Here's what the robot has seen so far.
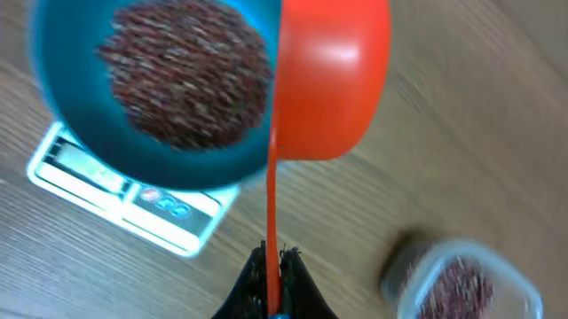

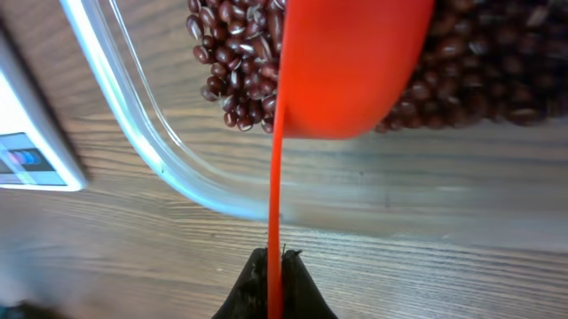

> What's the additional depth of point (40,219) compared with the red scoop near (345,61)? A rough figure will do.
28 centimeters.
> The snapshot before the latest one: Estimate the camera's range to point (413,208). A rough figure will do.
33 centimeters.
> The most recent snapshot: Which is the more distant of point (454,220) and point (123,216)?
Point (123,216).
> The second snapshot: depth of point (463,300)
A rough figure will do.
16 centimeters.
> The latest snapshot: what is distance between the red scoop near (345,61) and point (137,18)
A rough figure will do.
14 centimeters.
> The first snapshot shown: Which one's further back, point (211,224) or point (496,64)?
Point (496,64).
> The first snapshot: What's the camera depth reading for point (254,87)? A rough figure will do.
23 centimeters.
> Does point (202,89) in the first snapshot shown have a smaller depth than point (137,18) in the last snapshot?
No.
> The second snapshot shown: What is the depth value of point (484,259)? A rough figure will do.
15 centimeters.
